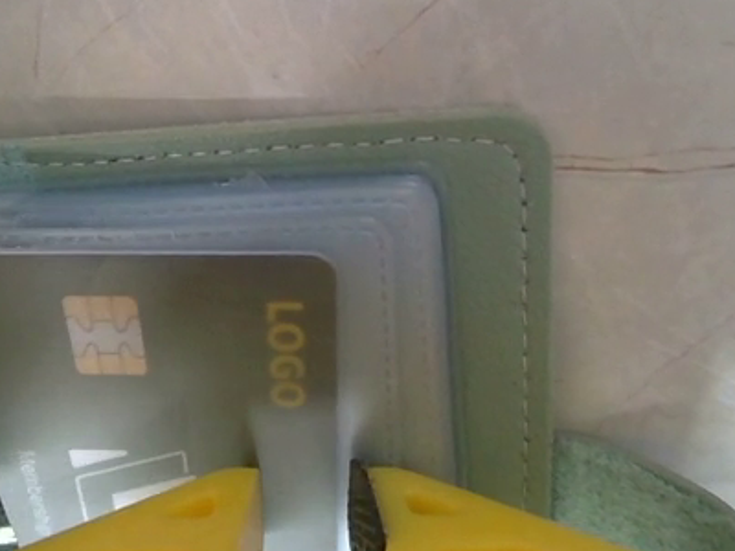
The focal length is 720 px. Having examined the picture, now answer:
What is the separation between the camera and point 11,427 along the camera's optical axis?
88mm

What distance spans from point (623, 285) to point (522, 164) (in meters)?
0.02

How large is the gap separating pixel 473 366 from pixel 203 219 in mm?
35

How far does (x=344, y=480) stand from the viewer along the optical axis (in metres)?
0.09

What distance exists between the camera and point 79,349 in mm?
83

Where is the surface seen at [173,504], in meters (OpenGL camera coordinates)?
(-0.021, -0.025, -0.078)

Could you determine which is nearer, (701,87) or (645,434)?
(701,87)

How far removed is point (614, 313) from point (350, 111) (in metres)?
0.04

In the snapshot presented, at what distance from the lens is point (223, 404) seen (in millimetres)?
86

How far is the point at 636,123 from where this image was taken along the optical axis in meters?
0.07

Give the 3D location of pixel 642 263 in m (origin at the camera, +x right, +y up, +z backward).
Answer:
(0.028, 0.001, -0.077)

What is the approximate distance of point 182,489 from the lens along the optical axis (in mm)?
81

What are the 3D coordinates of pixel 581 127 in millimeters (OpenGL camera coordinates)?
(20, 14, -71)

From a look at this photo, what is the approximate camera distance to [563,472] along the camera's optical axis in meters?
0.09

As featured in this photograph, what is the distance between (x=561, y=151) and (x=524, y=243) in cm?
1.1

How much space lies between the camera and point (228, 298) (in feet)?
0.26

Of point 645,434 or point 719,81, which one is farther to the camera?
point 645,434

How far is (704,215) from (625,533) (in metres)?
0.04

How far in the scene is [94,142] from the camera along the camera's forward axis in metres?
0.08

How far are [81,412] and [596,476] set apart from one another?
0.06 metres
